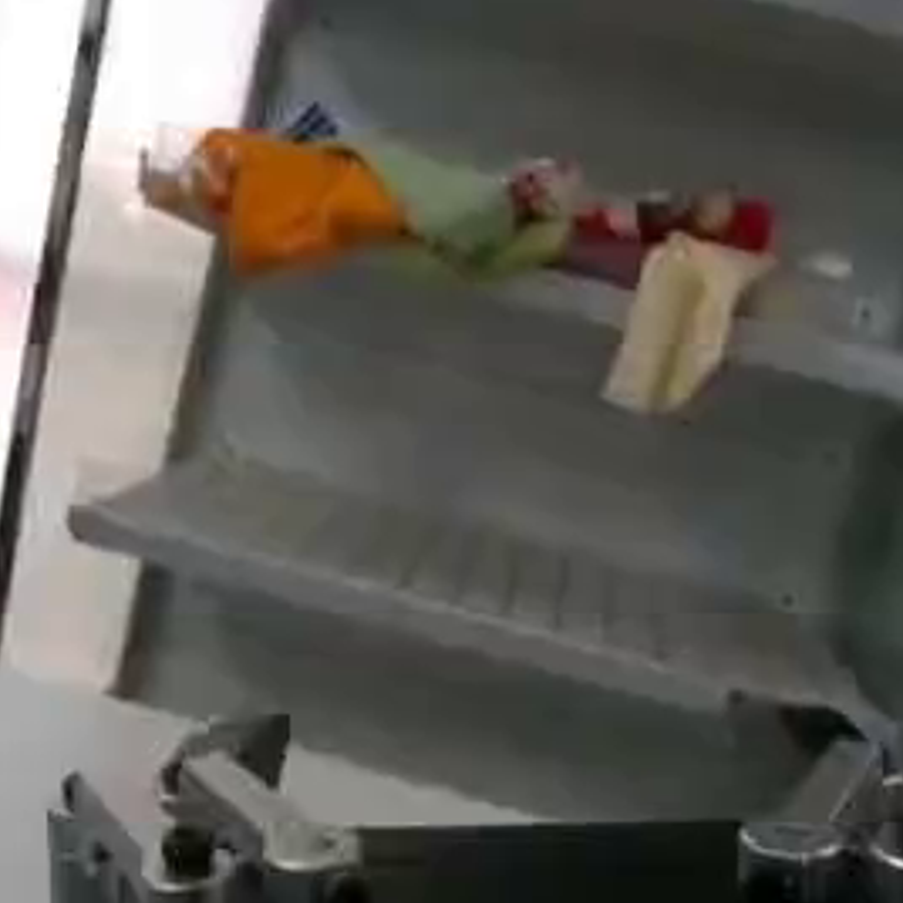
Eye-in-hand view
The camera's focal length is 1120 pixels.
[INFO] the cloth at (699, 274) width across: 3.8 in
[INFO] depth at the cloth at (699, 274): 43.1 in
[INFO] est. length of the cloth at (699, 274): 6.9 in
